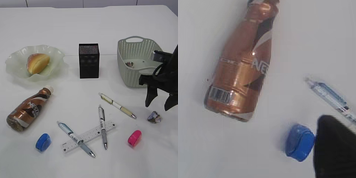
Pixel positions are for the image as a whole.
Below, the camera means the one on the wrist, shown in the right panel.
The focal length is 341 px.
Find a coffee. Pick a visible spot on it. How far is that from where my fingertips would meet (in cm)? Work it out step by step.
Where the fingertips would meet: at (231, 140), depth ~ 12.0 cm
Coffee: at (242, 65), depth ~ 36.5 cm
Ahead = object depth - fingertip depth = 36.5 - 12.0 = 24.5 cm
Right of the fingertips ~ 1.7 cm
Down from the fingertips ~ -1.5 cm
Total distance = sqrt(ahead**2 + right**2 + down**2) = sqrt(24.5**2 + 1.7**2 + (-1.5)**2) = 24.6 cm
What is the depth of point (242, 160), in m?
0.413
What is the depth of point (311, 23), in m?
0.438
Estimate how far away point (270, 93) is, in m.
0.423
